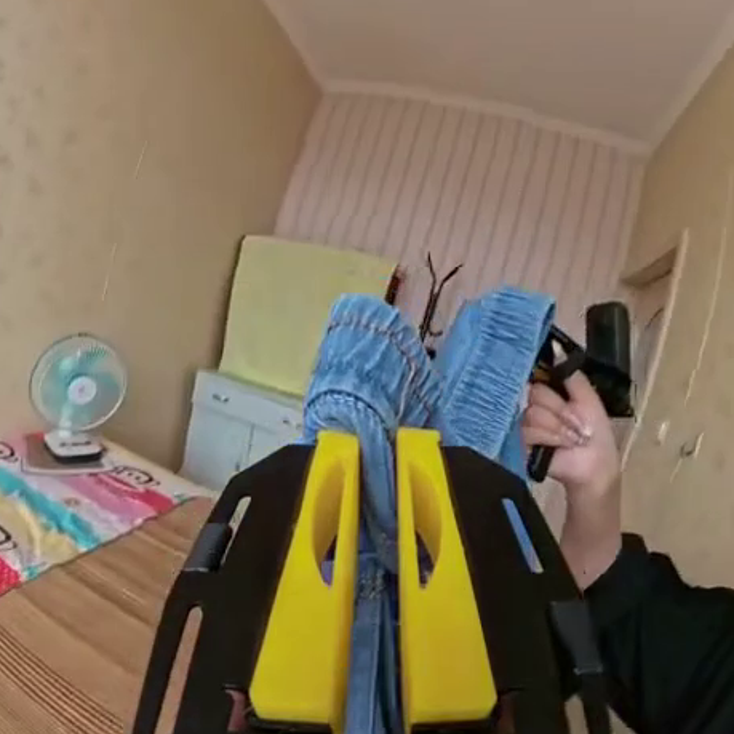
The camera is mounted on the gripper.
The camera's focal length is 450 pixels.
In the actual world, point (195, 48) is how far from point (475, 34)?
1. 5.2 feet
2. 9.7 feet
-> 1
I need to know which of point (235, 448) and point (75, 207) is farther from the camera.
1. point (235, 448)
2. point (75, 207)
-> 1
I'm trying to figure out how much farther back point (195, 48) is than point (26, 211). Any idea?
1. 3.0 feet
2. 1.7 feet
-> 2
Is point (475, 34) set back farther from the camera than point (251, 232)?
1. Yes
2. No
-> 2
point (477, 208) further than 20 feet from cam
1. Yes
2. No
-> 2
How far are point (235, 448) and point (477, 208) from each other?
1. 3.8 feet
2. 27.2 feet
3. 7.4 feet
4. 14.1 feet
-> 3
